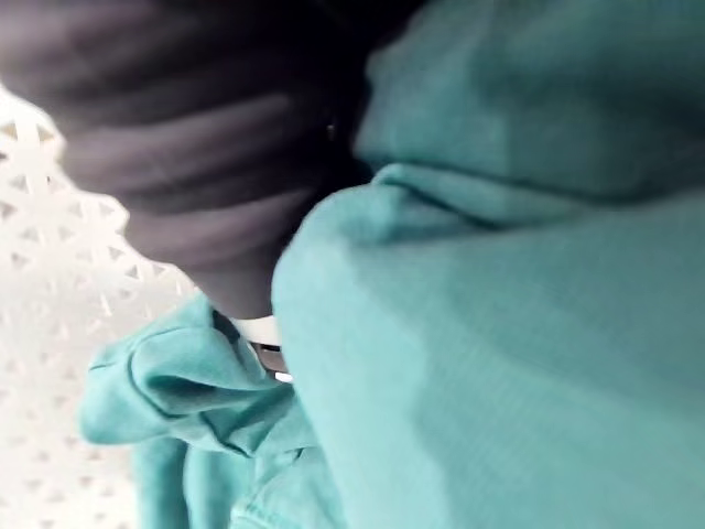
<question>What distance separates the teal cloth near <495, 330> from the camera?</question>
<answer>5.2 cm</answer>
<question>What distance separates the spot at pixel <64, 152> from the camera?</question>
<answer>7.2 cm</answer>
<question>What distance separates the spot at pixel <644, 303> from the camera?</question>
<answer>4.2 cm</answer>
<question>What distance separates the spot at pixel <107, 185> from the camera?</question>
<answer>7.0 cm</answer>
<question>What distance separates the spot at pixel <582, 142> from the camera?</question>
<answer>4.9 cm</answer>
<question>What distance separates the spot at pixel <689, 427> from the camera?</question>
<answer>3.7 cm</answer>
